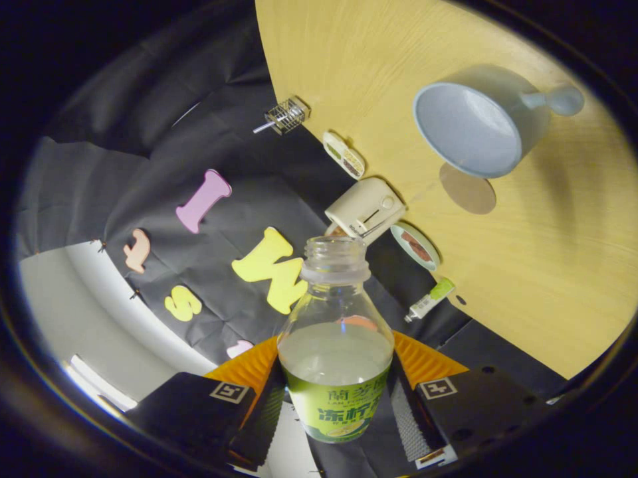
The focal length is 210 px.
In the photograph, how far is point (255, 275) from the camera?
0.804m

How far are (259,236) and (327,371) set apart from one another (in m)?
0.752

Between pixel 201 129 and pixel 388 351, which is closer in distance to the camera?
pixel 388 351

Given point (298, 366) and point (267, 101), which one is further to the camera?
point (267, 101)

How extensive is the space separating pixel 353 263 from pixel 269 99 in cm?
86.6

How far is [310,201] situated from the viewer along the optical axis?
0.754m

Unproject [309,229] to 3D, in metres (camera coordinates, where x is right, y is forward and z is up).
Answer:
(-0.035, 0.778, 0.040)

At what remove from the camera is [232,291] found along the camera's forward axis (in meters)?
0.810

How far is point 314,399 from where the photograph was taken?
0.264 ft

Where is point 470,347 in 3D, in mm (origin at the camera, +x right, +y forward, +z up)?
(702, 682, -590)

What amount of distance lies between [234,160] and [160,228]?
1.721ft

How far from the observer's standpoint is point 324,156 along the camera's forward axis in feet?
2.326

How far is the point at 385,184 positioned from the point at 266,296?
65.5cm

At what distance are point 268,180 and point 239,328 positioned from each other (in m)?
0.736

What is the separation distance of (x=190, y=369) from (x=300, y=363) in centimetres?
156.0

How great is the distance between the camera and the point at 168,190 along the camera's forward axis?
0.766 metres

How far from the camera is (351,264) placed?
0.097m

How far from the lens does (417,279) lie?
0.833 m

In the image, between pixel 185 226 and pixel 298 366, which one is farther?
pixel 185 226

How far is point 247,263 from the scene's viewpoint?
79.8cm

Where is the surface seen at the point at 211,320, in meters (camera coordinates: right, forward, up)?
(-0.510, 0.837, -0.431)
